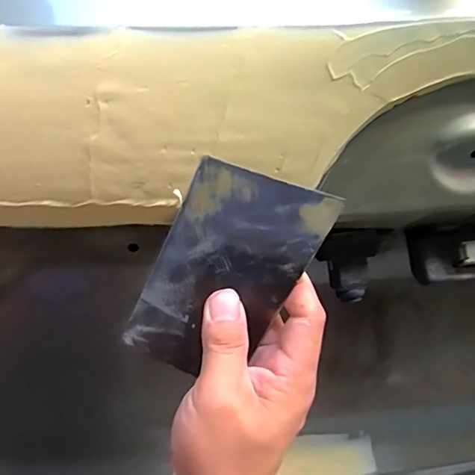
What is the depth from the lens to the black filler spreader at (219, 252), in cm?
26.5
